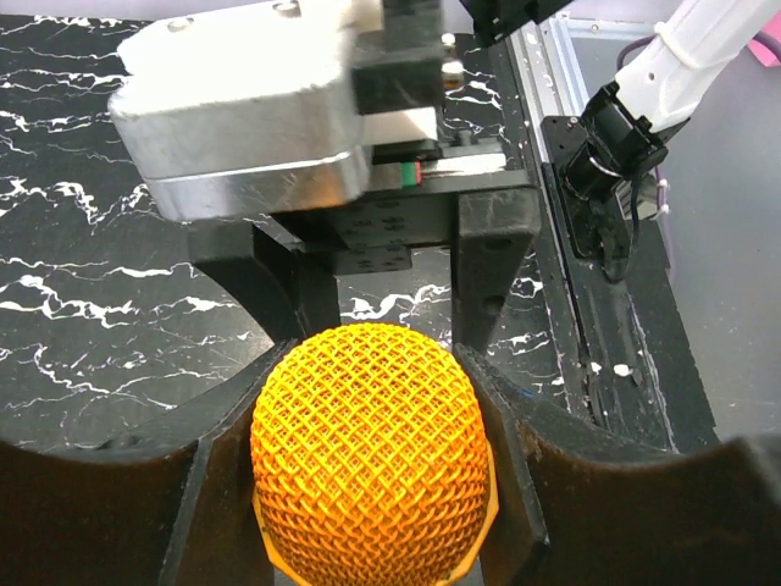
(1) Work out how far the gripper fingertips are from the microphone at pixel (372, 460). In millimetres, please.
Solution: 62 millimetres
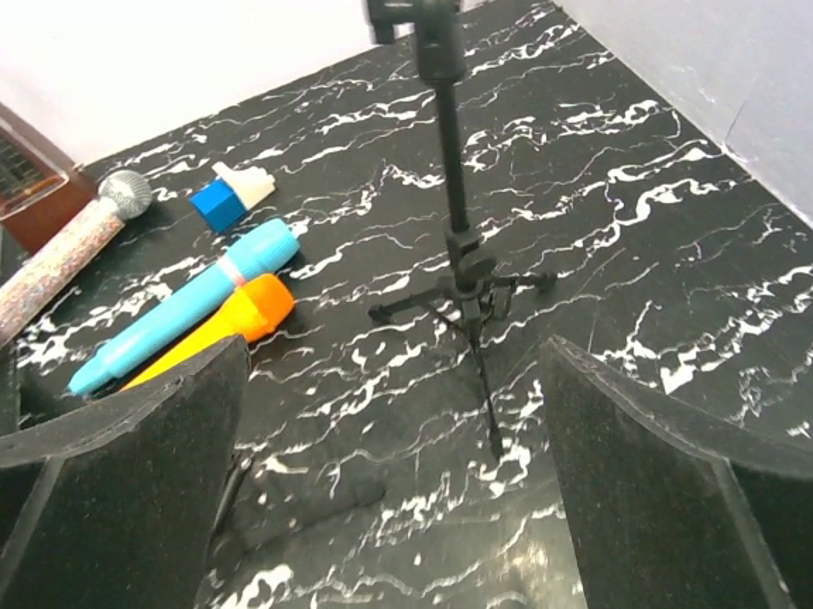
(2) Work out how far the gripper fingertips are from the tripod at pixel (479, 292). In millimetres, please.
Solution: 234 millimetres
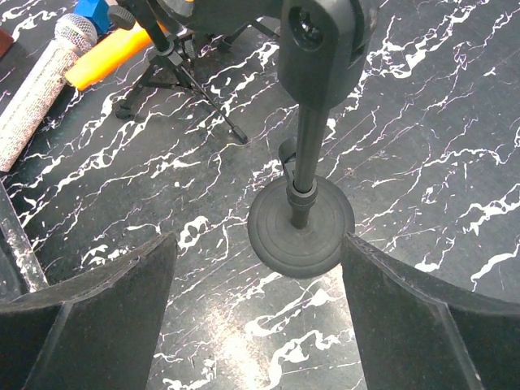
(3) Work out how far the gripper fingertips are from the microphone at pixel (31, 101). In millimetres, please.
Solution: 421 millimetres
